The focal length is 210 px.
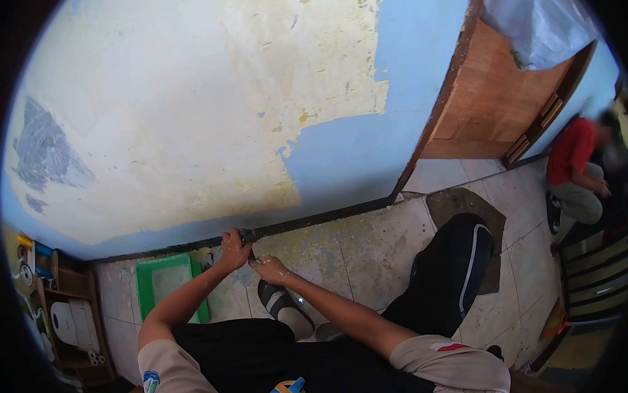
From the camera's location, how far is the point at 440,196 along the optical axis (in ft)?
2.733

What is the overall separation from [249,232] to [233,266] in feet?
0.414

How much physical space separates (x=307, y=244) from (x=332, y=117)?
22.53 inches

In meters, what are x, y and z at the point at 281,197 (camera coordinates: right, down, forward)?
(-0.086, 0.004, 0.558)

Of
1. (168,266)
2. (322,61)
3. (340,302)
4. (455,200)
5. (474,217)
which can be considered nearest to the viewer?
(322,61)

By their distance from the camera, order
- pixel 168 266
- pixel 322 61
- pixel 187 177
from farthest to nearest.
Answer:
pixel 168 266 → pixel 187 177 → pixel 322 61

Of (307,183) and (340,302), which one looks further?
(307,183)

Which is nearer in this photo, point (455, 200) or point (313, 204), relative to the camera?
point (313, 204)

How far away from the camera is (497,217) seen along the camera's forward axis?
76.2 centimetres

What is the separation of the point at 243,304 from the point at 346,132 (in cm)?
73.3

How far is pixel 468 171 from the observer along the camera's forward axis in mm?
864

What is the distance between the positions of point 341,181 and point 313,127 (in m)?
0.229

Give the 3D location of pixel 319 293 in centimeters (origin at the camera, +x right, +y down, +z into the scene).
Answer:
(1.2, 22.9, 46.0)

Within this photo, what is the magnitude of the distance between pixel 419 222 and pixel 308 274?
19.79 inches

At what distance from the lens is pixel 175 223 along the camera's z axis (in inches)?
21.87

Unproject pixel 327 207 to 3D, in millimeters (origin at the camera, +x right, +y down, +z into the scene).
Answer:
(44, 38, 698)

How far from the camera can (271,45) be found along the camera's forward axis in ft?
0.641

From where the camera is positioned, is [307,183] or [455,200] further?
[455,200]

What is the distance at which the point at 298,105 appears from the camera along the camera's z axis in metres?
0.293

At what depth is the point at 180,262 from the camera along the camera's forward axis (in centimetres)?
71.6

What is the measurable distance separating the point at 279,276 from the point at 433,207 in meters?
0.705

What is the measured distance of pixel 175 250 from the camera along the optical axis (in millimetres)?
790

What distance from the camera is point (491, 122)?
2.009 feet
